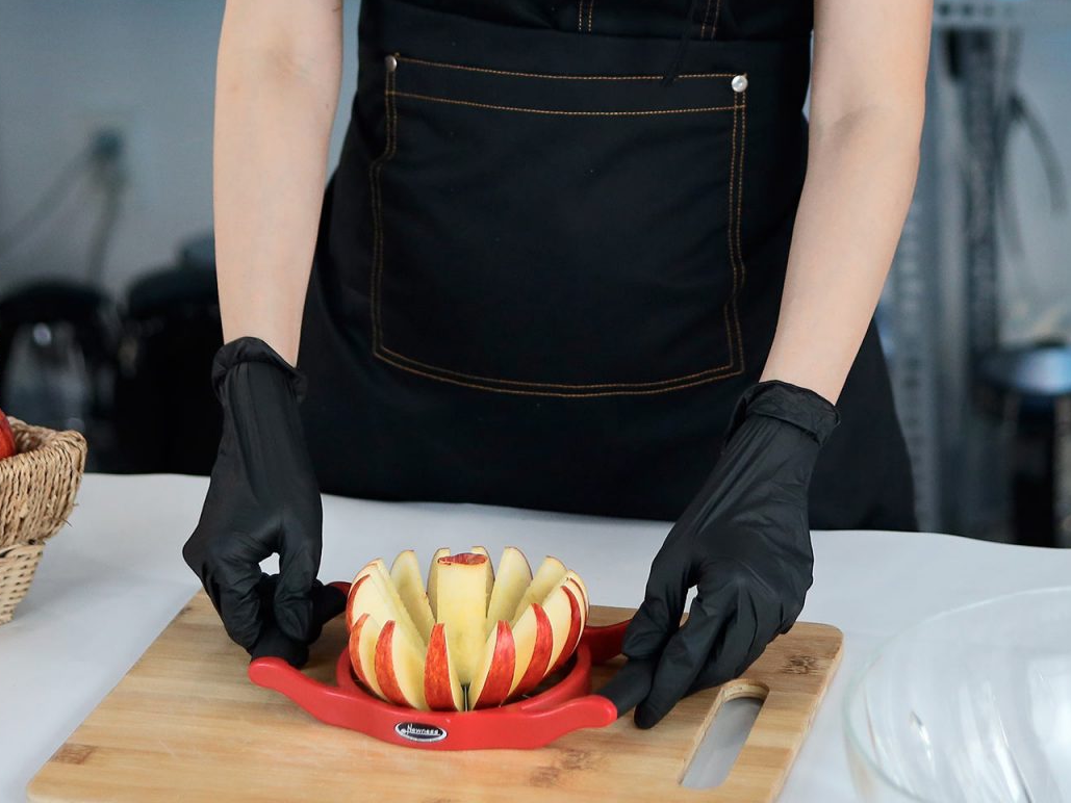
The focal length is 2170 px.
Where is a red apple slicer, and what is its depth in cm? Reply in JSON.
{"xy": [455, 723], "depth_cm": 106.1}
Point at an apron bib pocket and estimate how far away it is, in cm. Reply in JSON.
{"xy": [559, 229], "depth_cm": 143.6}
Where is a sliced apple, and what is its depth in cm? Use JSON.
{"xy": [463, 607], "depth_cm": 110.7}
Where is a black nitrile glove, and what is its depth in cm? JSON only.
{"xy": [731, 557], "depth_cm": 113.6}
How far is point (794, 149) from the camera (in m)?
1.467
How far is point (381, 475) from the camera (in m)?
1.475
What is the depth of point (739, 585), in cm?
110.7
